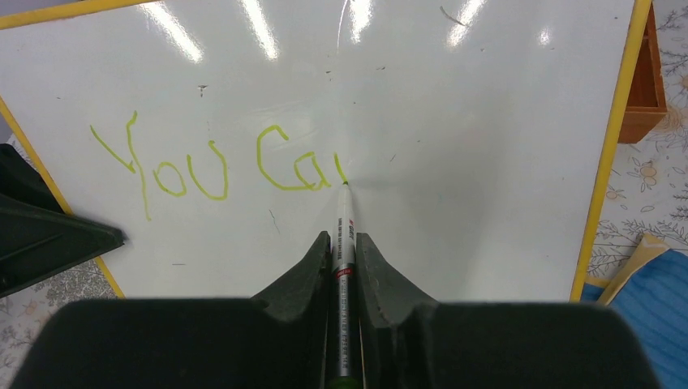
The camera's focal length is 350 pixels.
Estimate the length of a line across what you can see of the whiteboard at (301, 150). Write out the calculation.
True size: about 33.7 cm
Edge pixels: (35, 150), (600, 150)
Size in pixels = 600 - 35 = 565 px
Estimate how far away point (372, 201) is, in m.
0.21
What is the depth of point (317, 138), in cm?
19.5
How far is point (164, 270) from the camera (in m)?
0.27
